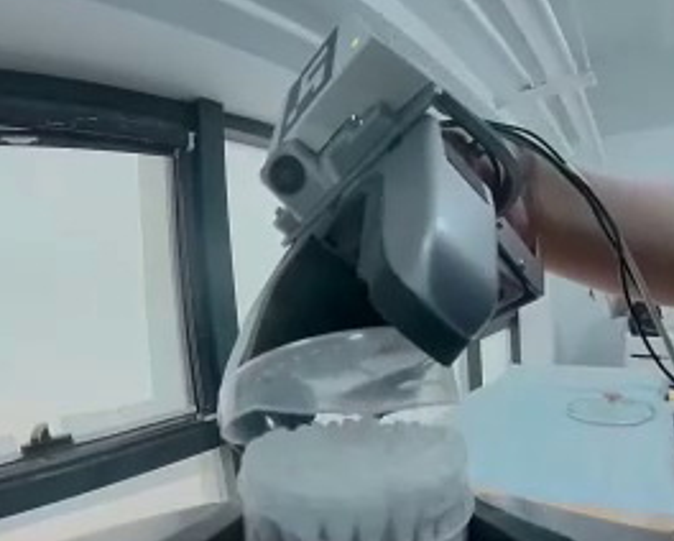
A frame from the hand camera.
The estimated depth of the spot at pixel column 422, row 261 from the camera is 3 inches.
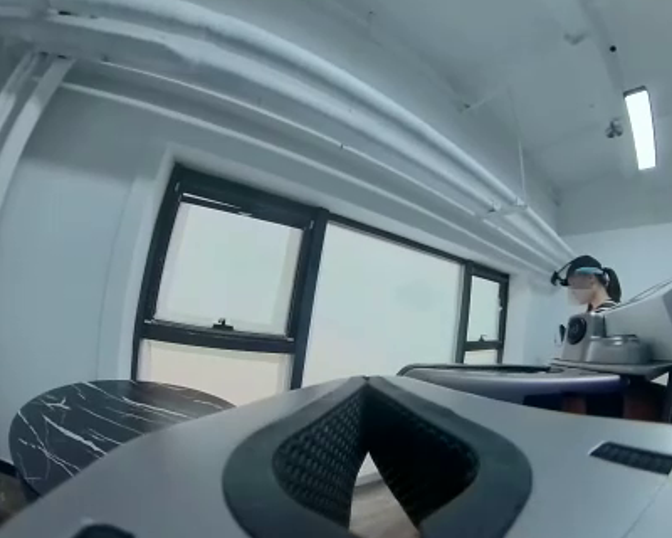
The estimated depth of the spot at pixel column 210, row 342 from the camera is 51 inches.
